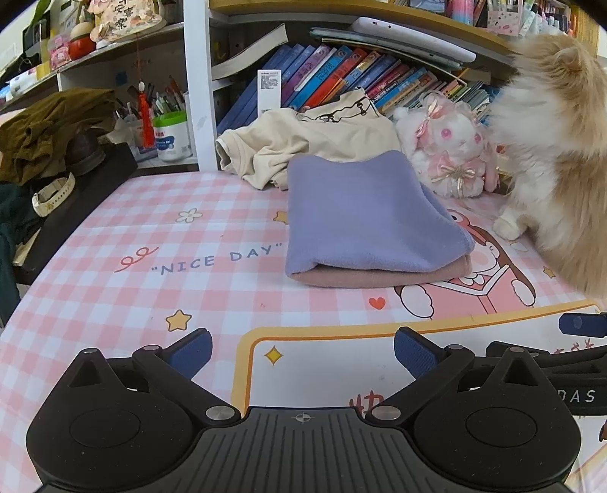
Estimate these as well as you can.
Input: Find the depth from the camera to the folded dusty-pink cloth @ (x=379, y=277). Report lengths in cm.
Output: 27.0 centimeters
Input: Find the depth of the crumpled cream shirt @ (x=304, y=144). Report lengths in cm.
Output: 42.2 centimeters
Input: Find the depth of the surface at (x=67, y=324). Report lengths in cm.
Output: 22.0 centimeters
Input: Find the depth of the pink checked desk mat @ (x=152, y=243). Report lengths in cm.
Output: 32.6 centimeters
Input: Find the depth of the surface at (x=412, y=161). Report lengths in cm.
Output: 42.4 centimeters
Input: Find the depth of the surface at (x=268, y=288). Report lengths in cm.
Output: 27.5 centimeters
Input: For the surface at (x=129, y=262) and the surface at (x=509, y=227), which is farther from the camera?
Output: The surface at (x=509, y=227)
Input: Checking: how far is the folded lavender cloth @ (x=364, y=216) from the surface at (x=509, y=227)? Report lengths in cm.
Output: 25.3 centimeters
